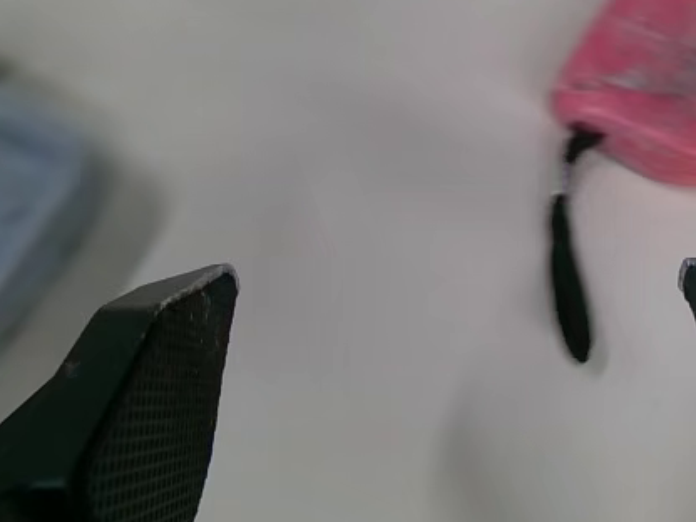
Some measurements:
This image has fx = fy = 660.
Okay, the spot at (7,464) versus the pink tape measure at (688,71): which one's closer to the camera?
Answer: The spot at (7,464) is closest.
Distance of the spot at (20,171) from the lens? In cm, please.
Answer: It's about 18.6 centimeters away.
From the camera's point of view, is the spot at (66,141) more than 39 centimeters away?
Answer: no
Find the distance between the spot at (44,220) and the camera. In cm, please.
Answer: It's roughly 17.0 centimeters from the lens.
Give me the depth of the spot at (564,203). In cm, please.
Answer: 17.1 centimeters or so.
